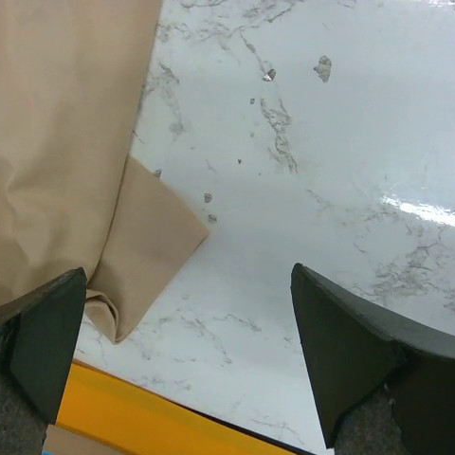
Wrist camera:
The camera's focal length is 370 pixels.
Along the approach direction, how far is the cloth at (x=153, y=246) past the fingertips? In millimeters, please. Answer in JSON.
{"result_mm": 57}

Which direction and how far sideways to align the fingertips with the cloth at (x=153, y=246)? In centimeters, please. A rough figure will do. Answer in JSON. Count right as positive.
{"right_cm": -2}

